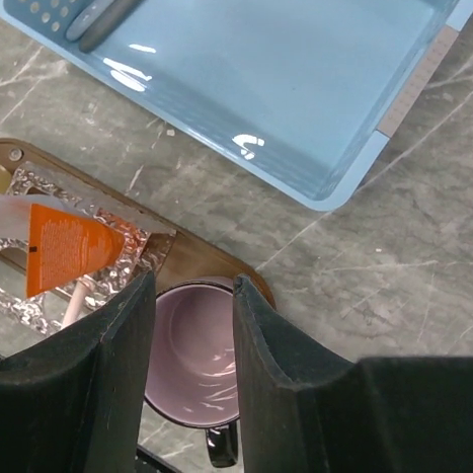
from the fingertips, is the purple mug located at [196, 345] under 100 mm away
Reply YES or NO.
NO
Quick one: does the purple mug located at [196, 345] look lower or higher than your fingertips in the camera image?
lower
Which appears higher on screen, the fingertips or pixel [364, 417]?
the fingertips
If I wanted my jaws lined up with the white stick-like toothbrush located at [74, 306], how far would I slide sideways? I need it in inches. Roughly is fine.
left: 3 in
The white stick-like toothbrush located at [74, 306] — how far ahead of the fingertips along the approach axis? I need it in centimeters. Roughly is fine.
about 6 cm
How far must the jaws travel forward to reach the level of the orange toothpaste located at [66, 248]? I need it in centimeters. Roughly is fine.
about 6 cm
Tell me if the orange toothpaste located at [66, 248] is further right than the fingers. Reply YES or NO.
NO
